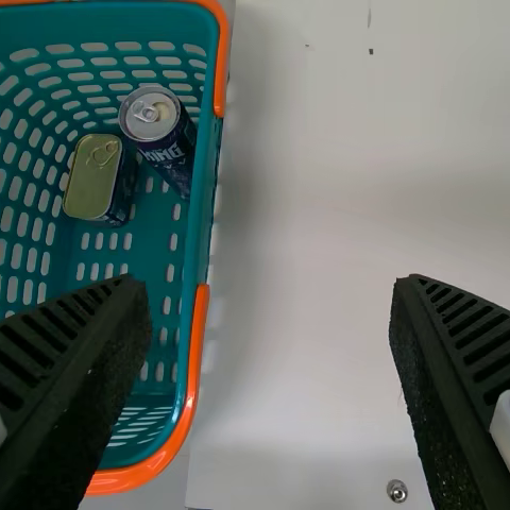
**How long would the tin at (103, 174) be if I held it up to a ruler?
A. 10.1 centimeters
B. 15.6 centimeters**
A

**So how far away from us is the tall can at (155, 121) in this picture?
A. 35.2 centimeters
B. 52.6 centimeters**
A

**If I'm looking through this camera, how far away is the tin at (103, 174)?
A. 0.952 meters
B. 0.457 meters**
B

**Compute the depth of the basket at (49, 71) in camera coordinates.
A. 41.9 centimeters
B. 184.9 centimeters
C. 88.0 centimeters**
A

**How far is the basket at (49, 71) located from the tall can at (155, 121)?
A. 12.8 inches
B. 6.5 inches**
B

